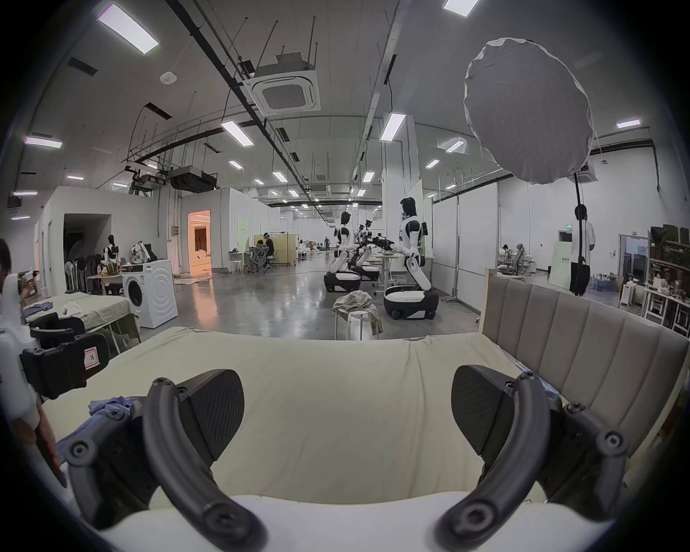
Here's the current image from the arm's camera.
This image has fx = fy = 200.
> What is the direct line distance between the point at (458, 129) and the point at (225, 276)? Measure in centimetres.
Around 926.4 centimetres.
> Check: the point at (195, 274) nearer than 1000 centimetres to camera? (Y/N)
Y
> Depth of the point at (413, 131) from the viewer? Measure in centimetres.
It's 520.8 centimetres away.
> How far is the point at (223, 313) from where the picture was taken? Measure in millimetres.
Somewhere near 2801 millimetres.
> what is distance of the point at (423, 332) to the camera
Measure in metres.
The camera is 2.107 metres from the point at (423, 332).
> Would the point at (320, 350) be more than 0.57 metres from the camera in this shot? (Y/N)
Y
